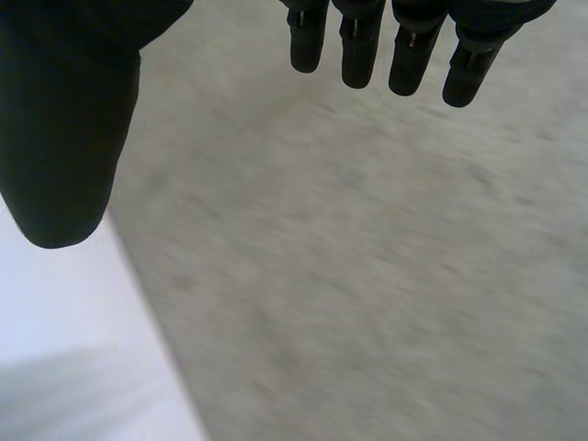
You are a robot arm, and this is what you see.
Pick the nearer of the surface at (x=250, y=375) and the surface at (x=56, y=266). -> the surface at (x=56, y=266)
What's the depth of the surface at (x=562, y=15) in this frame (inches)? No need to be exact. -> ~24 in
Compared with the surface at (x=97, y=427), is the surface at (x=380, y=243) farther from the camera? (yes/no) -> yes
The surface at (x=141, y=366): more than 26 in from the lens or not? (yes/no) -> no
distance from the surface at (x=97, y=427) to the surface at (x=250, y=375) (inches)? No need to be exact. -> ~9 in
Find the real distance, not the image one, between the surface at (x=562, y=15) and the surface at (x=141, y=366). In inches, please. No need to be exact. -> ~34 in
